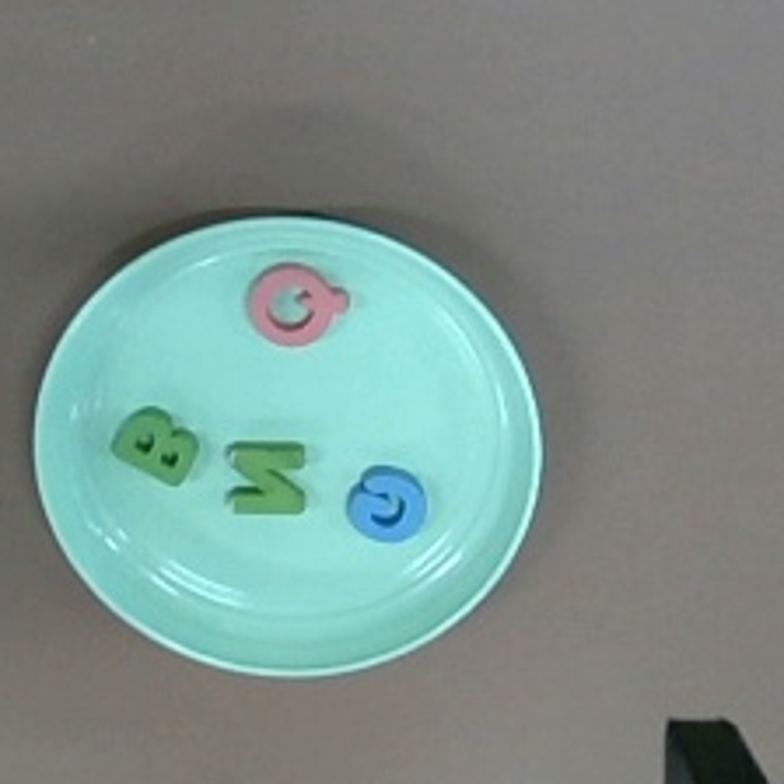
- Depth reading at the pink letter at (302, 306) in meters?
- 0.531 m.
- Jaw opening for the pink letter at (302, 306) in meters?
- 0.034 m.
- What distance is the mint green plate at (120, 365) from the camera at in meters?
- 0.540 m.
